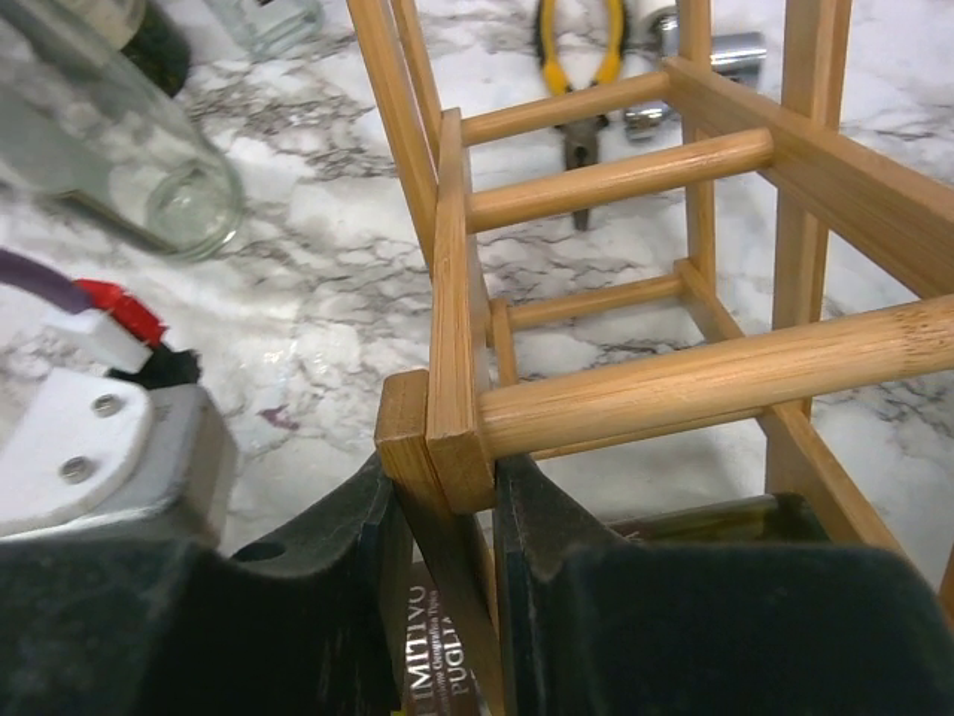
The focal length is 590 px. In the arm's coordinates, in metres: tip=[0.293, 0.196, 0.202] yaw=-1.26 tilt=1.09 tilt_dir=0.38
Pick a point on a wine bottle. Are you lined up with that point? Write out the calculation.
Wine bottle: at (137, 29)
Spot straight below the gripper: (458, 438)
Gap right in the image: about -0.223 m
Gap up in the image: about 0.266 m
Image right, in the arm's axes = (cos(yaw), sin(yaw)) = (cos(-1.26), sin(-1.26)) = (0.306, -0.952)
Image up, in the arm's axes = (-sin(yaw), cos(yaw)) = (0.952, 0.306)
Move = gap right * image right + gap up * image up = -0.223 * (0.306, -0.952) + 0.266 * (0.952, 0.306) = (0.185, 0.294) m
Target = tip + move = (0.293, 0.196) + (0.185, 0.294) = (0.478, 0.490) m
Length of the move = sqrt(0.185^2 + 0.294^2) = 0.347 m
Lined up (within 0.02 m)? 0.347 >= 0.02, so no
